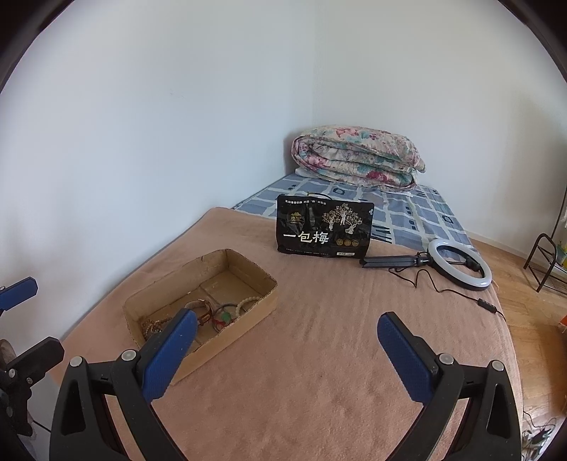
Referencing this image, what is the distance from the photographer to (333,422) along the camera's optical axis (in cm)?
22.7

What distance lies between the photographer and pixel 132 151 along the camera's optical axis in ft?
1.29

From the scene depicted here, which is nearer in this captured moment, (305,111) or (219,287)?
(219,287)

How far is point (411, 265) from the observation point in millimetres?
517

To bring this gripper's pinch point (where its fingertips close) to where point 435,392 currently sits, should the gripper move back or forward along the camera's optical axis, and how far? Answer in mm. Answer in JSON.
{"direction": "back", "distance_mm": 81}

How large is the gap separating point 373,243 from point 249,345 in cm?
45.4

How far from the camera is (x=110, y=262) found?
0.41 metres

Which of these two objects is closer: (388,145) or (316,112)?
(388,145)

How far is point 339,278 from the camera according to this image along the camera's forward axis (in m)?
0.49

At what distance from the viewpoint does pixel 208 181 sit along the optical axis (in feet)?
2.28

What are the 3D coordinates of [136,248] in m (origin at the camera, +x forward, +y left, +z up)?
(0.487, 0.395, -0.006)

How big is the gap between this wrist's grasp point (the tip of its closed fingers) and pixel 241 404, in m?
0.23

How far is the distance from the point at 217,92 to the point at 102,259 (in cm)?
61.5

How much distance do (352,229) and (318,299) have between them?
0.20 metres

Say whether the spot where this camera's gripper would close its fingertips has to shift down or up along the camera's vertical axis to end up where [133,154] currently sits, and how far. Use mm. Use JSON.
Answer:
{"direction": "up", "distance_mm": 258}

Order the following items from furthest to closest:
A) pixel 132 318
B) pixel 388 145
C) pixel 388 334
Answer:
pixel 388 145, pixel 132 318, pixel 388 334

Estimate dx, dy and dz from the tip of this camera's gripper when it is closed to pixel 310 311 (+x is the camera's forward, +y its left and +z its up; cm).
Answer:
(28.1, -4.9, -8.9)

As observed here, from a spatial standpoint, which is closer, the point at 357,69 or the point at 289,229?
the point at 289,229

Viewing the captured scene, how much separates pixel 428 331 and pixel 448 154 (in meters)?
1.49

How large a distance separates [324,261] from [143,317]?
43.9cm

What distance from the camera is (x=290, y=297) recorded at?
1.443ft

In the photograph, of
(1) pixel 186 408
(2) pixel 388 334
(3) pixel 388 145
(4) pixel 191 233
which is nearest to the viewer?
(2) pixel 388 334

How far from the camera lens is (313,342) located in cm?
34.9

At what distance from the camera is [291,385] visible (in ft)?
0.92

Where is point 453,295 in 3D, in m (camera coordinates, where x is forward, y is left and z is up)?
(0.425, -0.430, -0.126)

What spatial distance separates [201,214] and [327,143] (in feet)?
2.53

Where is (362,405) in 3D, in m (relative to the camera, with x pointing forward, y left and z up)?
(0.246, -0.115, -0.235)
